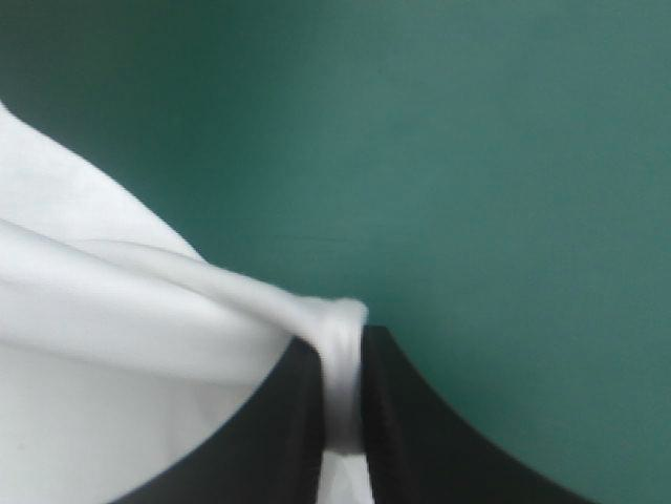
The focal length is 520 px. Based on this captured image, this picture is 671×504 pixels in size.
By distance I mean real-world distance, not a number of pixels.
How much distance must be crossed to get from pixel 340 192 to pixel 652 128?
121mm

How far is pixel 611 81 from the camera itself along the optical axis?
203 millimetres

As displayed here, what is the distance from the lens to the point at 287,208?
0.20 meters

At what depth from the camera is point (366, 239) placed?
0.652 ft

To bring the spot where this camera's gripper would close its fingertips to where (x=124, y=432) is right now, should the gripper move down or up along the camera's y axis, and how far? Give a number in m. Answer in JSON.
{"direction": "down", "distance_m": 0.038}

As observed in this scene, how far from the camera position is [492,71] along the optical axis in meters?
0.21

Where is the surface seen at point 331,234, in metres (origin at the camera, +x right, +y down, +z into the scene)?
(-0.001, 0.003, 0.200)

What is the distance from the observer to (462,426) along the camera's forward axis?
7.8cm

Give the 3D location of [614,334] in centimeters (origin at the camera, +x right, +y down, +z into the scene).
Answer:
(10.0, 3.8, 18.6)

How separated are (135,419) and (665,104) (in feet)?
0.74

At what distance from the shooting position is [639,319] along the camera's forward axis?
0.19 meters

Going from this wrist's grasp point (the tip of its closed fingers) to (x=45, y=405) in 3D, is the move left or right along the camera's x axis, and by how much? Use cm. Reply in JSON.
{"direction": "left", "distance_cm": 10.2}

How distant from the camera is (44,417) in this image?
0.18 meters

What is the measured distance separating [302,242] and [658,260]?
0.13 meters

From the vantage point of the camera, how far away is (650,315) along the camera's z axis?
18.7cm

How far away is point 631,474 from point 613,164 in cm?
11.0

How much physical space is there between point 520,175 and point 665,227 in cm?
5.4

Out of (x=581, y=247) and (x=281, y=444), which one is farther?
(x=581, y=247)

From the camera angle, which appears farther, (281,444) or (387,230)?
(387,230)

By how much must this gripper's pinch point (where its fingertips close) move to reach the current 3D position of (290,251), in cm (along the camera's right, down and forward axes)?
(-1.8, -2.3, 7.7)

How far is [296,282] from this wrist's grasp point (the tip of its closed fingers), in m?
0.08

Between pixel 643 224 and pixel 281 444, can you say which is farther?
pixel 643 224

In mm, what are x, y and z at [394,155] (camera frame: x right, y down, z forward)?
(24, -28, 204)

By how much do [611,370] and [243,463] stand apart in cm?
16.1

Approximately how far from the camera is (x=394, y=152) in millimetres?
204
